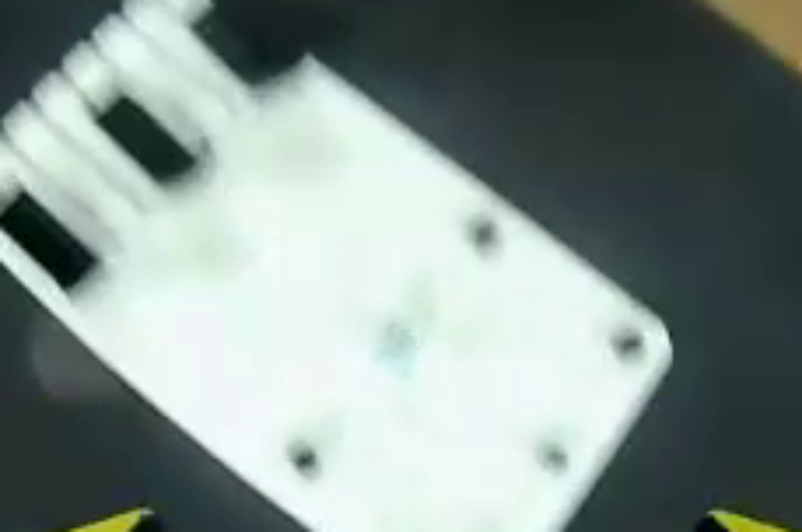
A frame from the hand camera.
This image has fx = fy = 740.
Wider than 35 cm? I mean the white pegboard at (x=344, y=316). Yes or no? No.
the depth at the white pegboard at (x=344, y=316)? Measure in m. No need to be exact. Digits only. 0.30
